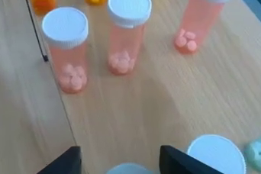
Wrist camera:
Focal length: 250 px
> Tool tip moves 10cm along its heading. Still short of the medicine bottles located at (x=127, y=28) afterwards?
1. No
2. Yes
1
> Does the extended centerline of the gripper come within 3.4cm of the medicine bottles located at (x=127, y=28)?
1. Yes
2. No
2
